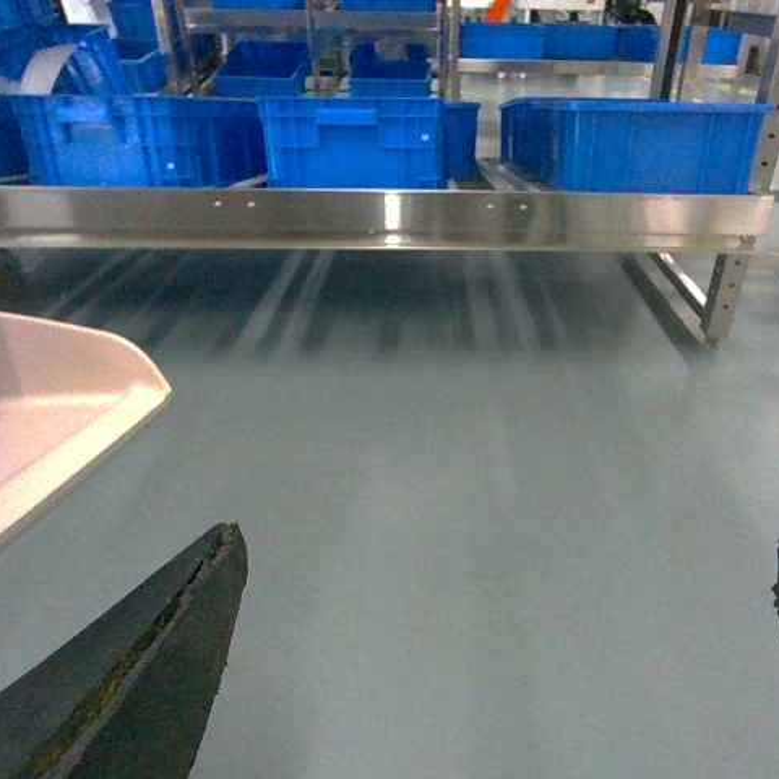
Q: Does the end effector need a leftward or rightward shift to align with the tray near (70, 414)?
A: left
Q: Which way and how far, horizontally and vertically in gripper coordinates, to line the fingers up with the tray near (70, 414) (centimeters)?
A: 19 to the left, 8 down
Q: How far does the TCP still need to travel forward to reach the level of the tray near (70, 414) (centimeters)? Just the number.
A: 18
